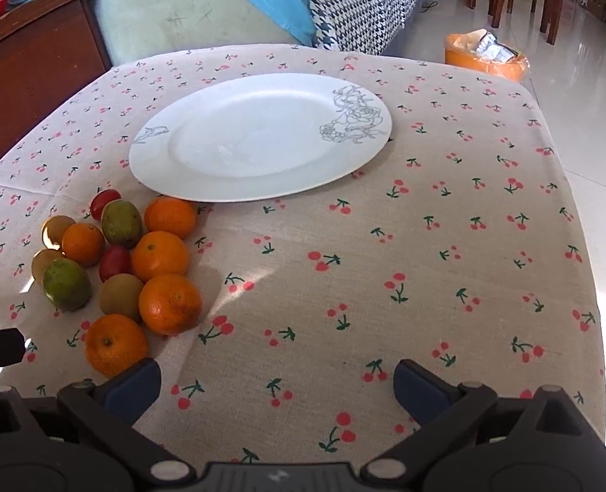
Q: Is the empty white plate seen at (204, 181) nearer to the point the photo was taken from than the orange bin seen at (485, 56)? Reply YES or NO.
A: YES
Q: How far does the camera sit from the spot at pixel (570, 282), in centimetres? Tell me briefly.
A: The depth of the spot at pixel (570, 282) is 17.6 cm.
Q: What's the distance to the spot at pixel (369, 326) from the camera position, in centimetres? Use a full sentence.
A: The spot at pixel (369, 326) appears at a camera distance of 17.4 cm.
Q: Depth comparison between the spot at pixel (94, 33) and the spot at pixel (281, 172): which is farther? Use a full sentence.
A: Between the spot at pixel (94, 33) and the spot at pixel (281, 172), the more distant from the lens is the spot at pixel (94, 33).
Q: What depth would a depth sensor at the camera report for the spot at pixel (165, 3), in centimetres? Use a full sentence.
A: The z-distance from the camera to the spot at pixel (165, 3) is 39.9 cm.
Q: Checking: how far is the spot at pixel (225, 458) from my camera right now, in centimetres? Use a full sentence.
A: From the viewpoint of this photo, the spot at pixel (225, 458) is 13.6 cm away.
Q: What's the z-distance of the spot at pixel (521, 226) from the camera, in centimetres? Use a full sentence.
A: The range from the camera to the spot at pixel (521, 226) is 20.8 cm.
